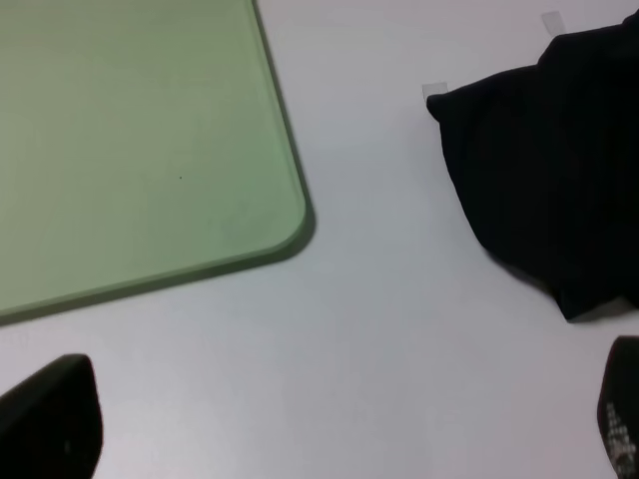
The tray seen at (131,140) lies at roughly 17.4 in from the camera.
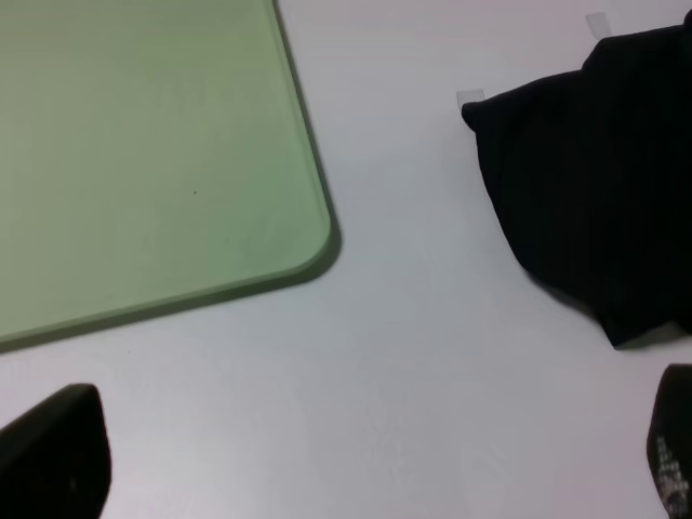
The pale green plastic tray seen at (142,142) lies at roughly 17.5 in from the camera.
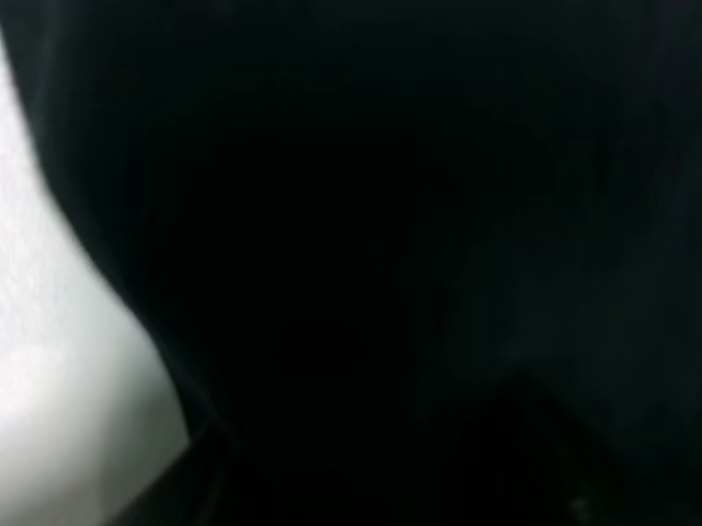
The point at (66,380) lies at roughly 5.0 in from the camera.
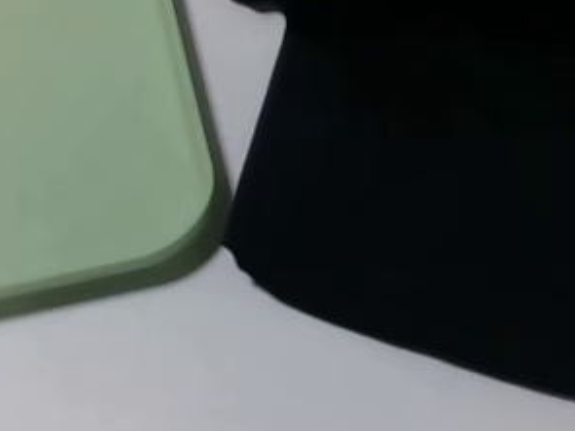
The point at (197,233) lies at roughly 16.0 in from the camera.
